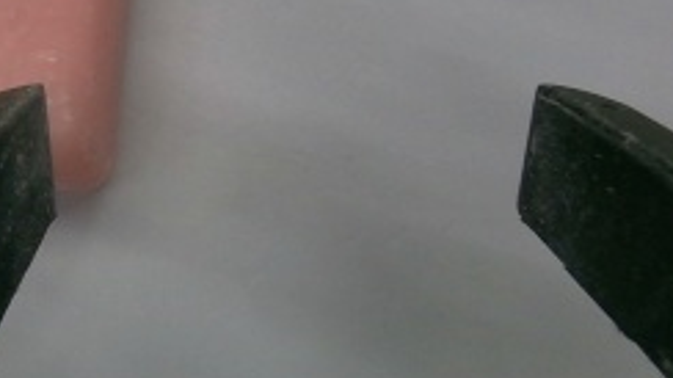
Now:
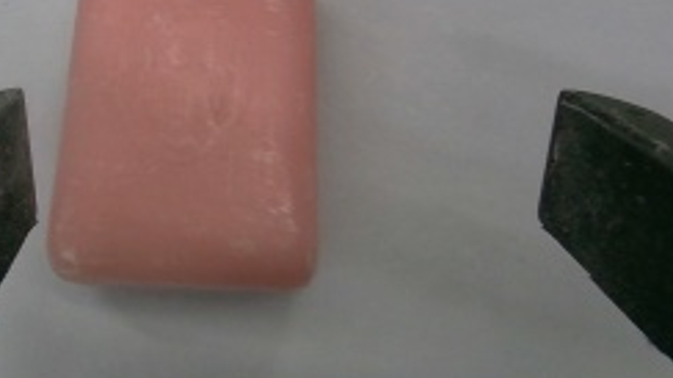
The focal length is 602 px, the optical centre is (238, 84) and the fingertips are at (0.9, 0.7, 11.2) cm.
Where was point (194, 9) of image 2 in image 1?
out of view
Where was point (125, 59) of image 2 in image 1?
out of view
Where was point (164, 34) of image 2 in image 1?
out of view
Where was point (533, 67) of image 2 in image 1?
[334, 6]
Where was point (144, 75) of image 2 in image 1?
out of view
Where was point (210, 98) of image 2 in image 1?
[6, 11]
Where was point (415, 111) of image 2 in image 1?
[222, 45]
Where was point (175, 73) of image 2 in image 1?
out of view
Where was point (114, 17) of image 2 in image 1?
out of view
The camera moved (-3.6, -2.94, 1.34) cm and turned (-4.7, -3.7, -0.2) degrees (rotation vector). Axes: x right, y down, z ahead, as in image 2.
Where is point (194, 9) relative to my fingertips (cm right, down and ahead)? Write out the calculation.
Same point in image 1: out of view, so can't triangulate
Estimated depth ≈ 12.4 cm
Right of the camera = (x - centre x) · depth / focal length = (194 - 238) · 12.4 / 602 = -0.9 cm
Down from the camera = (y - centre y) · depth / focal length = (9 - 84) · 12.4 / 602 = -1.5 cm
Offset = (right, down, depth) - fingertips = (-0.9, -1.5, 12.4) - (0.9, 0.7, 11.2) = (-1.8, -2.2, 1.2) cm
Between the fingers? no
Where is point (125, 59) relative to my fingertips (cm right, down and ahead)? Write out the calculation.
Same point in image 1: out of view, so can't triangulate
Estimated depth ≈ 12.1 cm
Right of the camera = (x - centre x) · depth / focal length = (125 - 238) · 12.1 / 602 = -2.3 cm
Down from the camera = (y - centre y) · depth / focal length = (59 - 84) · 12.1 / 602 = -0.5 cm
Offset = (right, down, depth) - fingertips = (-2.3, -0.5, 12.1) - (0.9, 0.7, 11.2) = (-3.2, -1.2, 0.9) cm
Between the fingers? maybe
